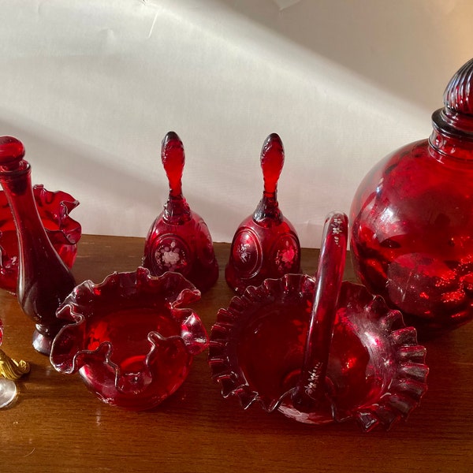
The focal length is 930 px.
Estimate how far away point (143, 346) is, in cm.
80.3
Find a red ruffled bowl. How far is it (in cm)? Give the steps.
Pixel: (131, 337)
Edge pixels: (50, 357), (199, 319)
Apparent size = sqrt((199 - 50)^2 + (357 - 319)^2) = 154 px
Actual size ≈ 12.6 cm
Depth = focal length * actual size / apparent size = 930 * 12.6 / 154 = 76.1 cm
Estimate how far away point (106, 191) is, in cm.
107.9
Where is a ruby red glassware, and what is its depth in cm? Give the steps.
Pixel: (319, 347)
Edge pixels: (217, 322), (426, 374)
Apparent size = sqrt((426 - 217)^2 + (374 - 322)^2) = 215 px
Actual size ≈ 17.6 cm
Depth = focal length * actual size / apparent size = 930 * 17.6 / 215 = 76.1 cm
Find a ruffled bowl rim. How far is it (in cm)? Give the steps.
Pixel: (364, 415)
Edge pixels: (211, 329), (426, 378)
Apparent size = sqrt((426 - 211)^2 + (378 - 329)^2) = 221 px
Actual size ≈ 17.3 cm
Depth = focal length * actual size / apparent size = 930 * 17.3 / 221 = 72.8 cm
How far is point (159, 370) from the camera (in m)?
0.728
